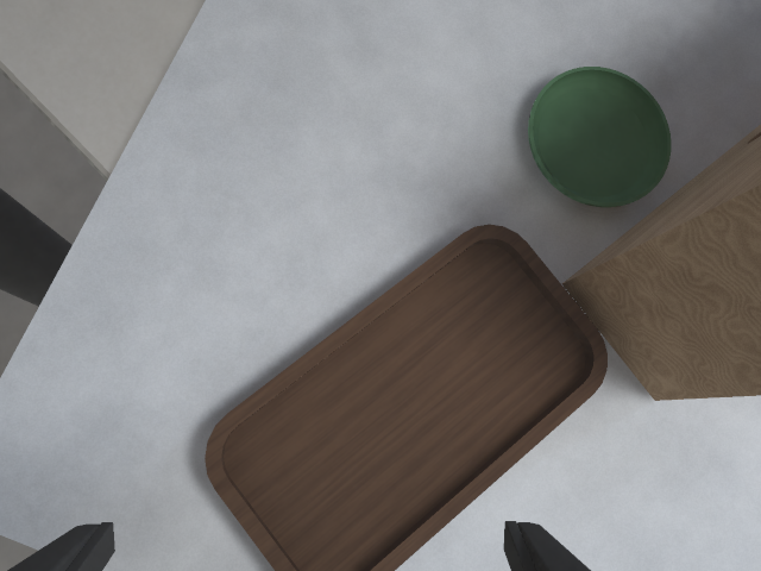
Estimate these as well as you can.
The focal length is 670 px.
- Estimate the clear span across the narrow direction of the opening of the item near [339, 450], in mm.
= 71
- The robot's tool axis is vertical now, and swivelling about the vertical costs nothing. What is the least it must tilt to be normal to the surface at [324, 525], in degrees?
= 0
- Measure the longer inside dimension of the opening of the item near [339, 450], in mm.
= 143
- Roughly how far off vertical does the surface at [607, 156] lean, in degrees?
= 90
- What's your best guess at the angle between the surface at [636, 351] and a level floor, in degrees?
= 90
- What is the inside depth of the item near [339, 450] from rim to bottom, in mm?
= 8
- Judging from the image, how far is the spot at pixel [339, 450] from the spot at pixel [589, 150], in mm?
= 170
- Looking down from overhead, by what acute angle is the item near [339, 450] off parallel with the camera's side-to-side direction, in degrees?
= 38
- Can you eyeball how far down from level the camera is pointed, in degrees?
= 77
